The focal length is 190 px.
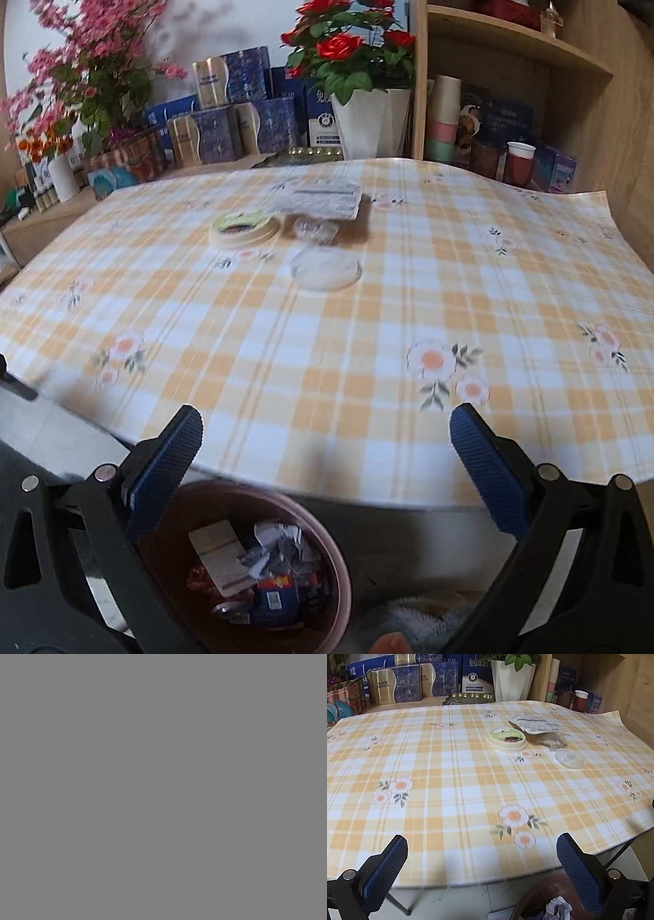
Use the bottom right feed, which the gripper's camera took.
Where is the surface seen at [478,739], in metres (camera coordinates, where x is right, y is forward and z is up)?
(-0.025, 0.395, 0.102)

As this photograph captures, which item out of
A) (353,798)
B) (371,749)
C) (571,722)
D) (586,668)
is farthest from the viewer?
(586,668)

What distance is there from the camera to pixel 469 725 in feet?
1.474

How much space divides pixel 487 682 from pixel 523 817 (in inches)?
31.09

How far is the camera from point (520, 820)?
0.238 metres

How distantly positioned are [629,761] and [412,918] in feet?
2.752

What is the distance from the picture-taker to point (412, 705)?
66.2 cm

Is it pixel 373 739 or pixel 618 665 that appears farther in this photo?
pixel 618 665

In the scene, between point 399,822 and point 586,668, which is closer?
point 399,822

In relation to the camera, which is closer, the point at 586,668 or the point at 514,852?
the point at 514,852

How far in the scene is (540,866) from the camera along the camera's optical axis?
0.190m

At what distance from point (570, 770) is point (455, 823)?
0.801 feet

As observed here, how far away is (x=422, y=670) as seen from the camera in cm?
65.7

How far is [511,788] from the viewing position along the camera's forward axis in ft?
0.938

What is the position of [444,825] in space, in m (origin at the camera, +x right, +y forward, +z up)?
(-0.056, 0.219, -0.048)

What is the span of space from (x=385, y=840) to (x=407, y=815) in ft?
0.152

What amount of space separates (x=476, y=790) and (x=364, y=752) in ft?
0.847

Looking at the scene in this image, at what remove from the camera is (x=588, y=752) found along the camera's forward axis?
1.368ft

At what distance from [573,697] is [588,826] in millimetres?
731

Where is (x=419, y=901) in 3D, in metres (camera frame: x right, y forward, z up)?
(-0.244, 0.540, -0.408)

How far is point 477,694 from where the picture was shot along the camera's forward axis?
2.579 feet

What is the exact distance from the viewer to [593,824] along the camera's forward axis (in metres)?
0.242

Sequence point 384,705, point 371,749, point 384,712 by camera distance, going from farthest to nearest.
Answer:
1. point 384,705
2. point 384,712
3. point 371,749
